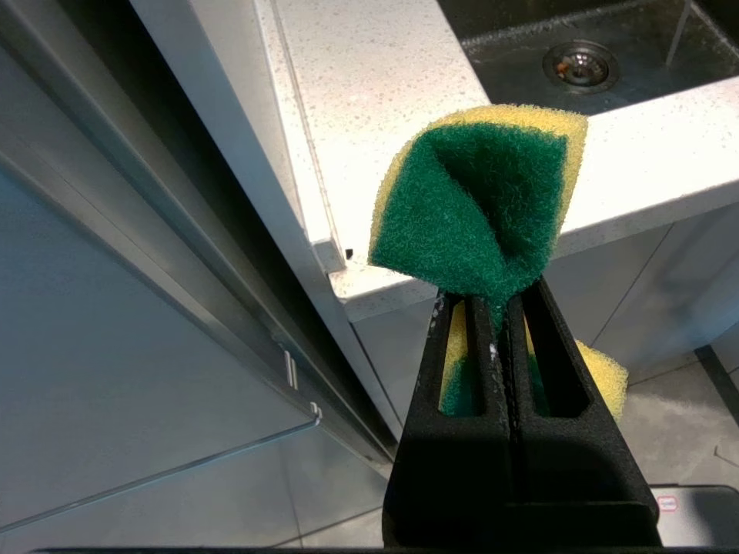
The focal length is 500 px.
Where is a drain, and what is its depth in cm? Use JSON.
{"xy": [580, 66], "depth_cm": 77.9}
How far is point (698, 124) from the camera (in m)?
0.406
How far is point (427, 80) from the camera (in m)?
0.429
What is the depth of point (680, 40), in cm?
80.4
